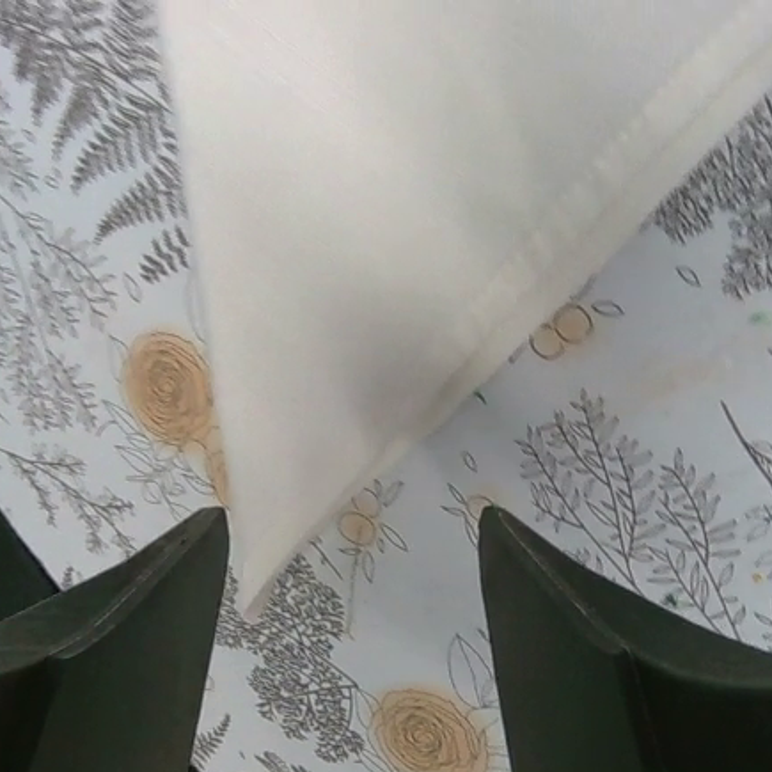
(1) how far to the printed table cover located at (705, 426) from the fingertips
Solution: 9 centimetres from the fingertips.
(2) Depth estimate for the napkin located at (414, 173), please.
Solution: Roughly 18 centimetres from the viewpoint.
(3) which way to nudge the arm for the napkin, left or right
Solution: Right for the napkin.
